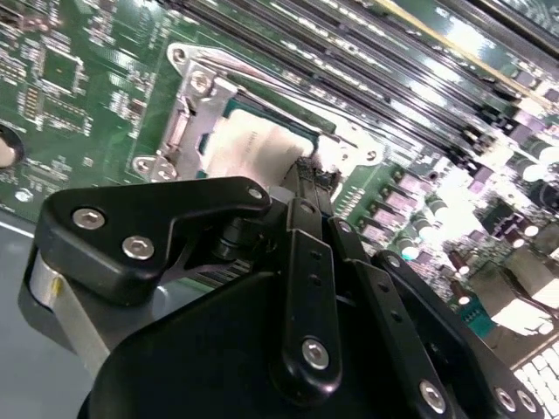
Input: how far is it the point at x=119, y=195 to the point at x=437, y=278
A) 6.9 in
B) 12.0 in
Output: A
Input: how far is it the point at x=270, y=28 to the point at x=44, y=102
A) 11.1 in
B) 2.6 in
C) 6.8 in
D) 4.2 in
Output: D
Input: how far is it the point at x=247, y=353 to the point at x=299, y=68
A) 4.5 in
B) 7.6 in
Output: A
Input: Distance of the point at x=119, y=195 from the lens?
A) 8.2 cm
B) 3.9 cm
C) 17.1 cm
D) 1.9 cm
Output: A
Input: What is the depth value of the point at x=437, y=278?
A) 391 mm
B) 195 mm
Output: B
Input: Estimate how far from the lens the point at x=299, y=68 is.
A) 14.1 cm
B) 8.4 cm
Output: A
